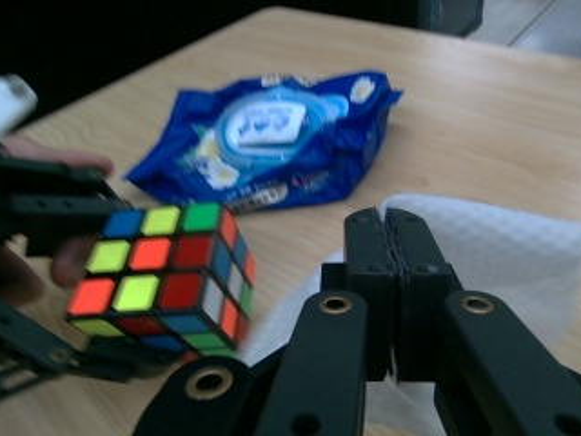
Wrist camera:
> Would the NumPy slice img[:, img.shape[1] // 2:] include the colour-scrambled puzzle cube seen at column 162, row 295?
no
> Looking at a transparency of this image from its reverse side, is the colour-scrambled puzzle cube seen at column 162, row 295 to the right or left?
right
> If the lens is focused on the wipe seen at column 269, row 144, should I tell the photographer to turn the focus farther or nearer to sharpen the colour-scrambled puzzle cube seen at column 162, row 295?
nearer
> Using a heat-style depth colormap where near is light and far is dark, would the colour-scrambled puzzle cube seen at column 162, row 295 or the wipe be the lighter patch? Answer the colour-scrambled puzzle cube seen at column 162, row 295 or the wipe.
the colour-scrambled puzzle cube
